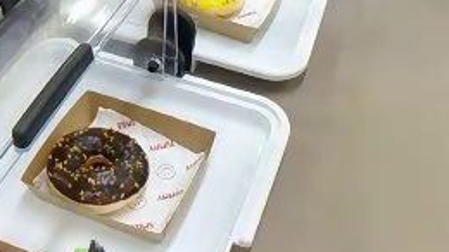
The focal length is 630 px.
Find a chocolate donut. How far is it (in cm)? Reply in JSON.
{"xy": [95, 166], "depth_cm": 55.0}
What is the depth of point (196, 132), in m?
0.601
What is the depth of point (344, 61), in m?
0.752
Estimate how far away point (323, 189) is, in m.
0.602
